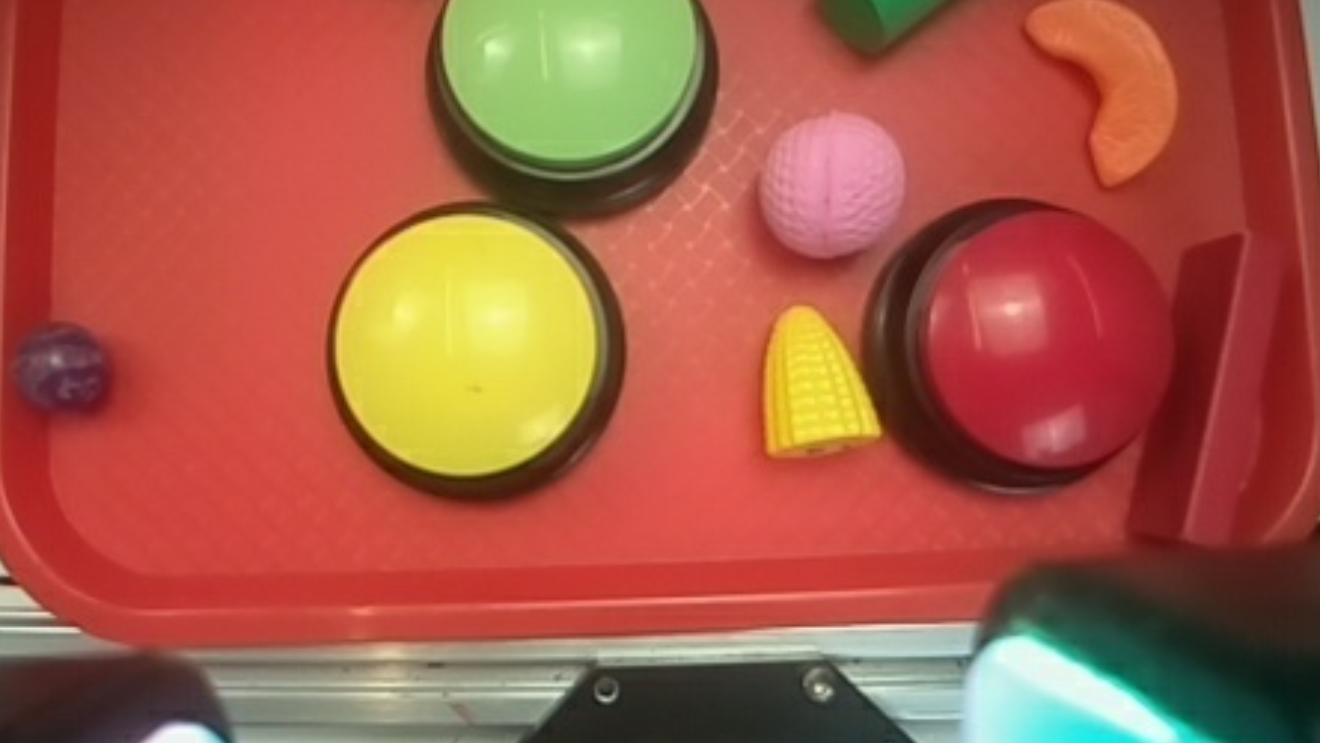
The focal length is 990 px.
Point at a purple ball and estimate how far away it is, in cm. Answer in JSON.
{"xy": [60, 367], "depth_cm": 27.3}
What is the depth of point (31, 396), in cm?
27.7
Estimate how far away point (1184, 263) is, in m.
0.296
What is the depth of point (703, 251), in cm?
29.9
